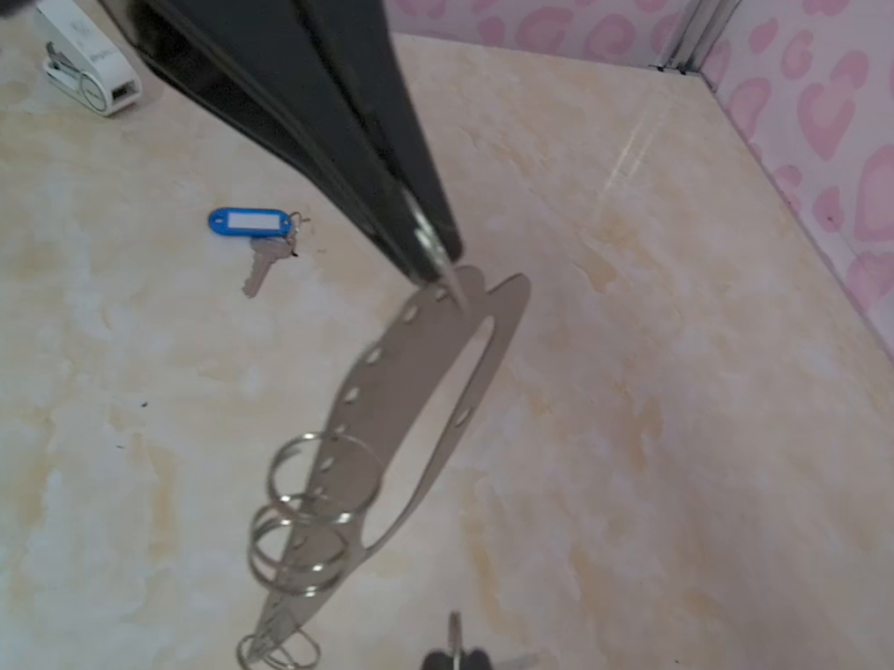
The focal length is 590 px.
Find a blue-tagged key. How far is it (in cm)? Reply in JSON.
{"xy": [231, 222], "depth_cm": 36.0}
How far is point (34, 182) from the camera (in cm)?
34.5
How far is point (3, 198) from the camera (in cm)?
33.4
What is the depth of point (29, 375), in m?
0.281
